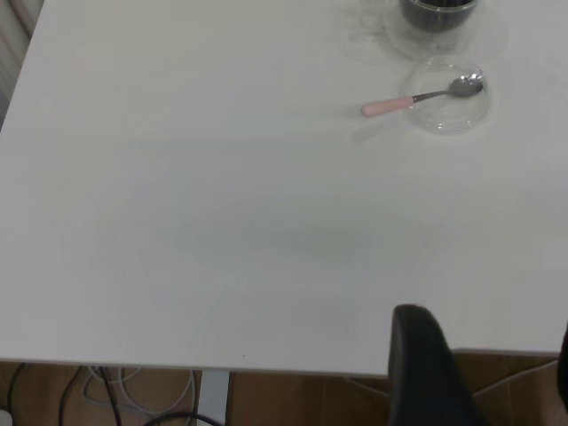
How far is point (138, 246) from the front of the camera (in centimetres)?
50.0

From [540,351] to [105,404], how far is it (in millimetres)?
1059

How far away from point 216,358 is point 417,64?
0.360 m

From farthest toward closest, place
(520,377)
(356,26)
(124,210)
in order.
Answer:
1. (520,377)
2. (356,26)
3. (124,210)

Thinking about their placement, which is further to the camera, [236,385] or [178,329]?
[236,385]

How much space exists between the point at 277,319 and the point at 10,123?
1.129ft

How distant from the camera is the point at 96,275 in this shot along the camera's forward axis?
19.30 inches

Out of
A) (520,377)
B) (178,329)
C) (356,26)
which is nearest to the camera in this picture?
(178,329)

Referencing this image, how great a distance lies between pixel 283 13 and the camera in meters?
0.611

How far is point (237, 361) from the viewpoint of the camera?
454 mm

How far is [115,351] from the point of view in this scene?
0.462 metres

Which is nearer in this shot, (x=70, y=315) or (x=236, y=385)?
(x=70, y=315)

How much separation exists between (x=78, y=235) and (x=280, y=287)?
0.195 metres

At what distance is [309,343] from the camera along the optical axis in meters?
0.457

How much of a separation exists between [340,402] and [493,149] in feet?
2.787

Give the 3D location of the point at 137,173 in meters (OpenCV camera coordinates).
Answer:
(-0.149, -0.045, 0.531)

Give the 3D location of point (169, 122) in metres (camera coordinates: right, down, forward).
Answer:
(-0.123, -0.098, 0.555)

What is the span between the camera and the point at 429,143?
0.533m

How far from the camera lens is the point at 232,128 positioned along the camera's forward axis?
0.549 metres

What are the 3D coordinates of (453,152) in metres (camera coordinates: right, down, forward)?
(0.158, -0.065, 0.528)

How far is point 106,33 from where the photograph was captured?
1.992 ft

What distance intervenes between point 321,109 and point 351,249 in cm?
15.6

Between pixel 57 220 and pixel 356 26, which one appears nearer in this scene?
pixel 57 220
